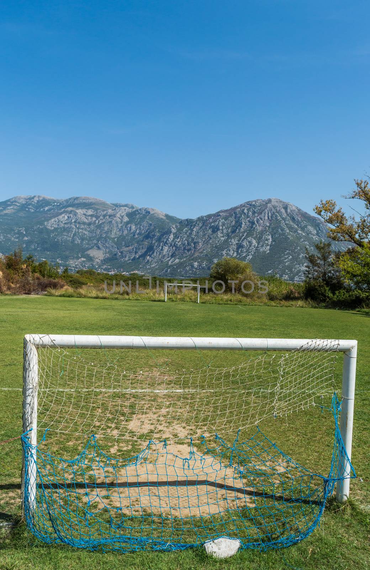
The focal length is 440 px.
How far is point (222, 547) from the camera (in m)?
2.814
